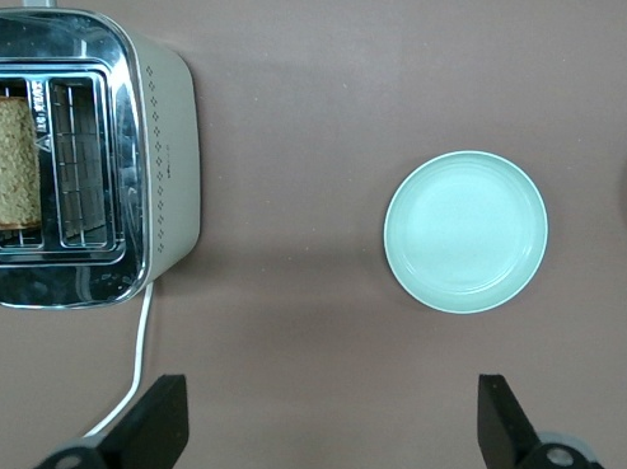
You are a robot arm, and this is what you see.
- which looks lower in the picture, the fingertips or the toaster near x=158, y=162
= the fingertips
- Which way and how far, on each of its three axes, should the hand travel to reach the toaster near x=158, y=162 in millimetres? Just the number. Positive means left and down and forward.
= 175, -71, 280
